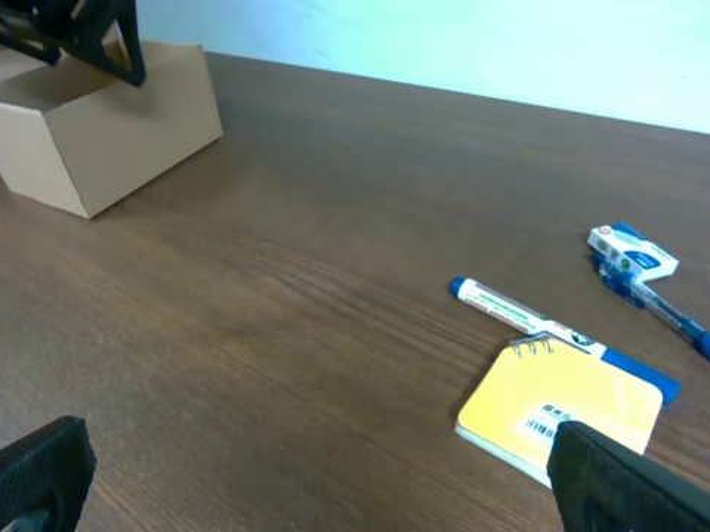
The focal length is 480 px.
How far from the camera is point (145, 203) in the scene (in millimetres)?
449

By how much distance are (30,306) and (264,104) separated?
39.8 centimetres

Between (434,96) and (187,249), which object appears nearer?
(187,249)

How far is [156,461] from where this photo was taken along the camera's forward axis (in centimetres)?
24.9

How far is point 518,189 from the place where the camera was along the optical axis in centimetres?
44.8

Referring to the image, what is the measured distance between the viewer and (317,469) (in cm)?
24.6

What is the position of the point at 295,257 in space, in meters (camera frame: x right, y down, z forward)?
(-0.048, -0.006, 0.379)

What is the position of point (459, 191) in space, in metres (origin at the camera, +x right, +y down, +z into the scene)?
(0.095, -0.069, 0.449)

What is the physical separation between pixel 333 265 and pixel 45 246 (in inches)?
10.08

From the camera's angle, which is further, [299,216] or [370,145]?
[370,145]

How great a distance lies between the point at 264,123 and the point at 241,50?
28.6cm

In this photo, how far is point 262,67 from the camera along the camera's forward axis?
75.2 cm

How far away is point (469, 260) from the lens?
37.2 centimetres

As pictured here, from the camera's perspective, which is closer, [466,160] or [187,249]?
[187,249]

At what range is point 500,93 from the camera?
61.4 cm

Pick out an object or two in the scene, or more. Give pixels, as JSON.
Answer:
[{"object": "notepad", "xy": [564, 414]}]

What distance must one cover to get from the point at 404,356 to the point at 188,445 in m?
0.136

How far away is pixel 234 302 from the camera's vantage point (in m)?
0.343
